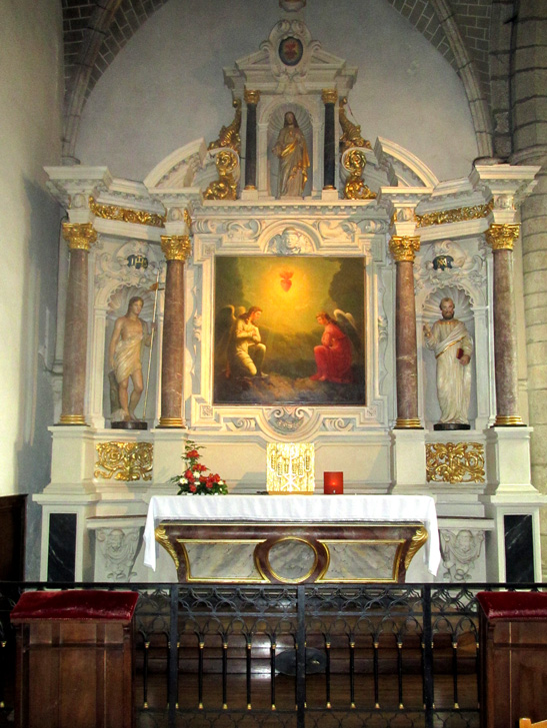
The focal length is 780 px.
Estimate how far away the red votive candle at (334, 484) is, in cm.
791.4
